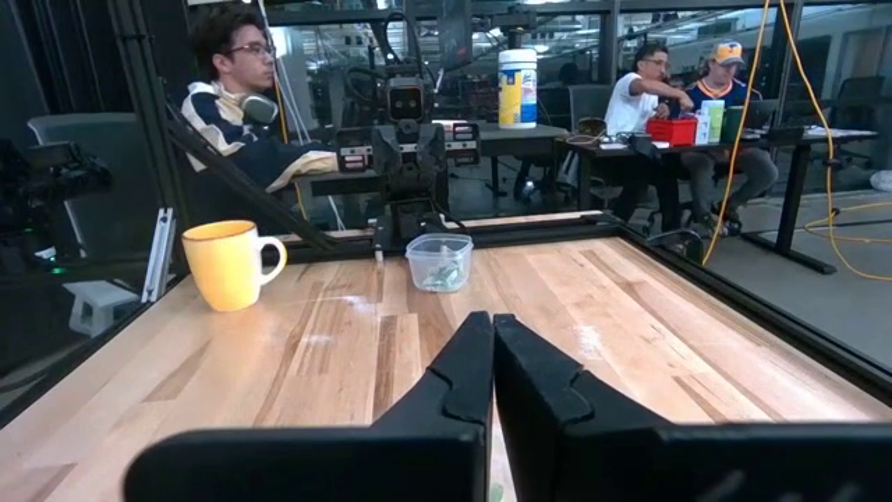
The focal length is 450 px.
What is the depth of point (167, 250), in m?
0.66
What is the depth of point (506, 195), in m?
3.44
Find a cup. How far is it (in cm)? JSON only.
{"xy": [225, 244], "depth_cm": 54.1}
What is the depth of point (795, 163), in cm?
269.2
